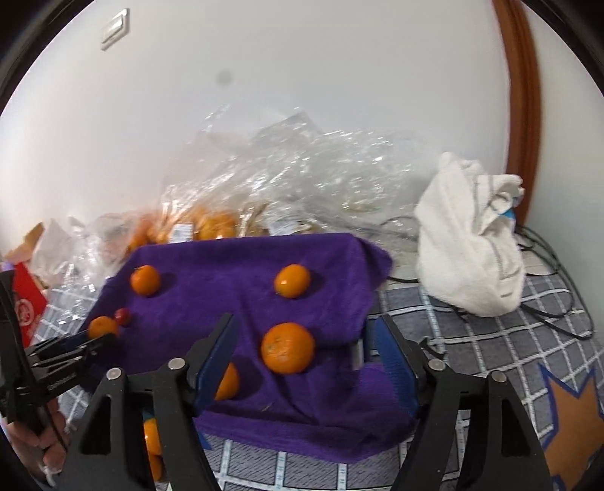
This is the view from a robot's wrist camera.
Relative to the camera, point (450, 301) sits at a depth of 18 cm.
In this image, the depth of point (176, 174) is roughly 34 cm.
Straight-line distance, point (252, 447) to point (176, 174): 41 cm.
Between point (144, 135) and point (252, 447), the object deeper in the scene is point (144, 135).
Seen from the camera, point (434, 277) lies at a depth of 20 cm.
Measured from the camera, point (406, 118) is 31 cm away.
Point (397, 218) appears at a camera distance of 31 cm.
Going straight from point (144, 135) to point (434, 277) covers 53 cm.
